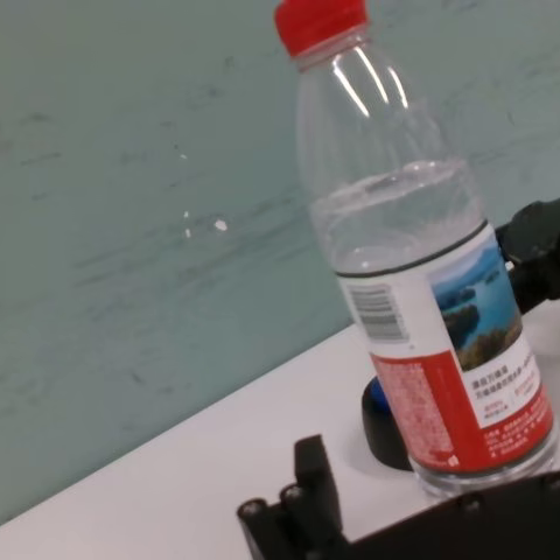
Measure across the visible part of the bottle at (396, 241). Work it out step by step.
Real size ≈ 6.0 cm
Opposite edges: (331, 266), (481, 210)
Size in the image = √((481 − 331)² + (266 − 210)²) = 160 px
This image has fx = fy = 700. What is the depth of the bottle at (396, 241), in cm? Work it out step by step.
Distance = focal length × real size ÷ size in the image = 700 × 6.0 ÷ 160 = 26.2 cm
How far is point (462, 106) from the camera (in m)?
0.628
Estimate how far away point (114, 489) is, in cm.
47.8
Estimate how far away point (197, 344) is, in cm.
54.2
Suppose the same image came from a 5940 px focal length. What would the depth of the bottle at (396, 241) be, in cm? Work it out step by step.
Distance = focal length × real size ÷ size in the image = 5940 × 6.0 ÷ 160 = 222.8 cm
